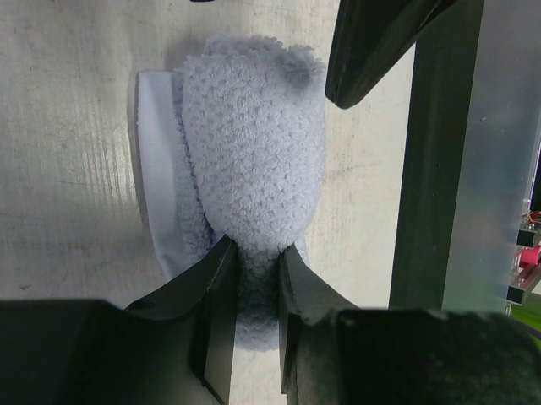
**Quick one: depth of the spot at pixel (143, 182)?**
13.6 cm

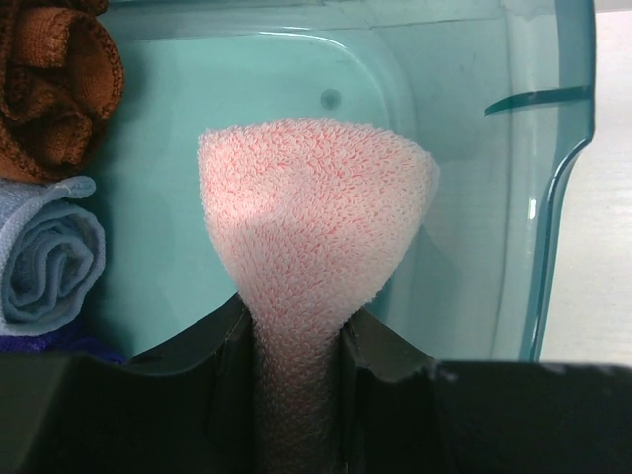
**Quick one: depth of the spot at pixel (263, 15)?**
16.4 cm

